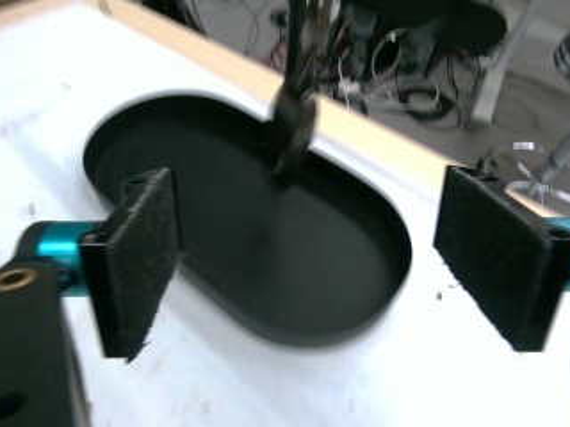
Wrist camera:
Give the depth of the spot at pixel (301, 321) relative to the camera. around 274 millimetres
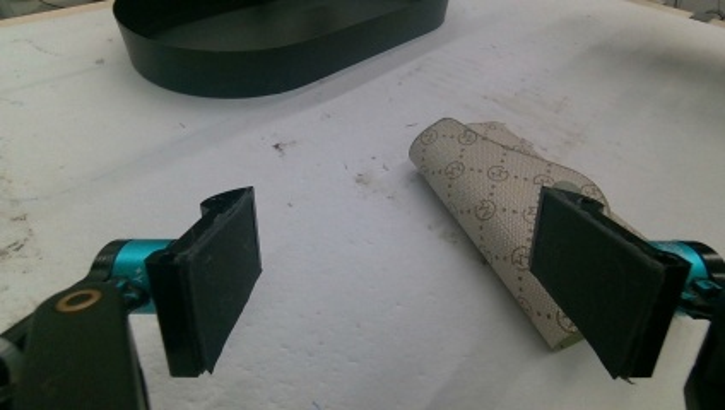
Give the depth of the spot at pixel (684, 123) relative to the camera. around 255 millimetres
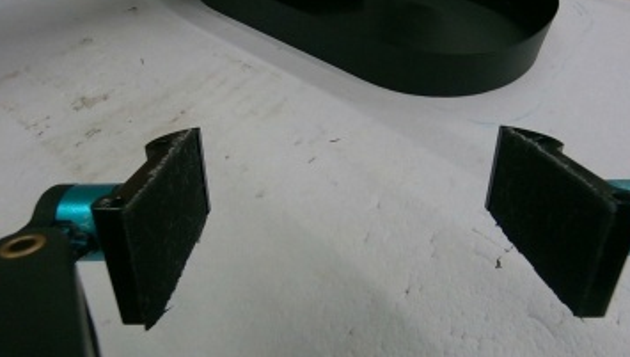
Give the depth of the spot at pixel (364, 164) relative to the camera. around 195 millimetres
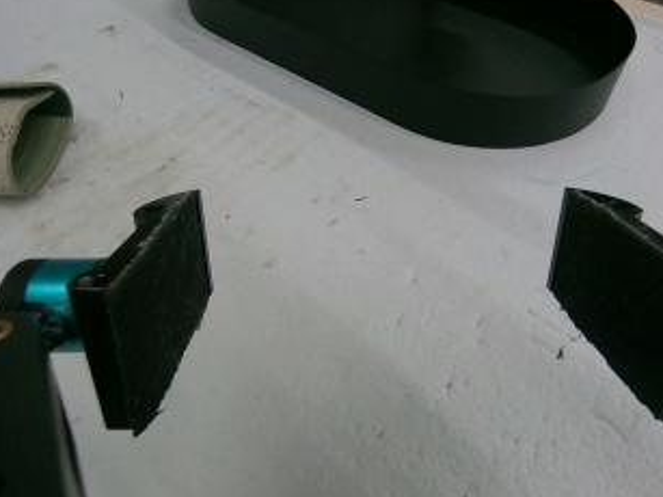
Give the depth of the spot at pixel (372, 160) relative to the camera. around 219 millimetres
